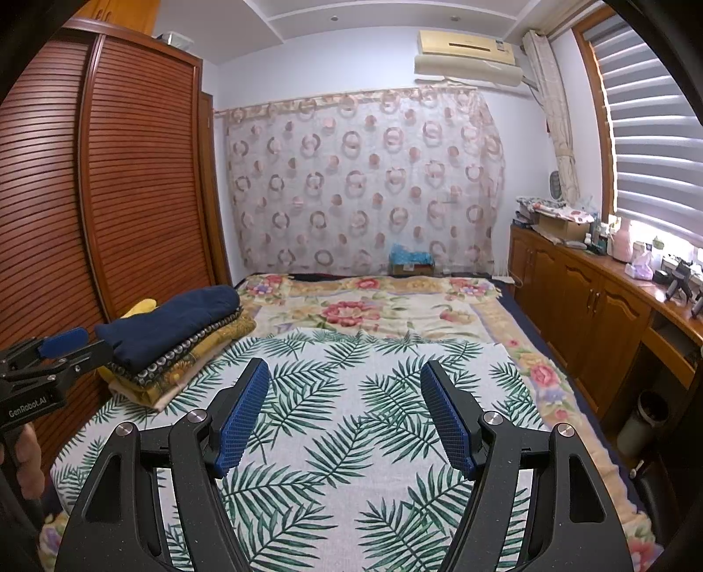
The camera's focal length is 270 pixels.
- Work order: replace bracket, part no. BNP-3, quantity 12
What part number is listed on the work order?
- BNP-3
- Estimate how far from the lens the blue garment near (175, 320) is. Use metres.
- Roughly 0.4 m
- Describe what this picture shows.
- A gripper is held over a bed covered with a leaf-patterned cloth, with a stack of folded fabric on the left, a large wooden wardrobe, a patterned curtain on the back wall and a wooden counter under a window on the right.
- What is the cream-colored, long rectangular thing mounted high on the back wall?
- It is a wall-mounted air conditioner.
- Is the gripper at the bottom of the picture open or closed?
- It is open.
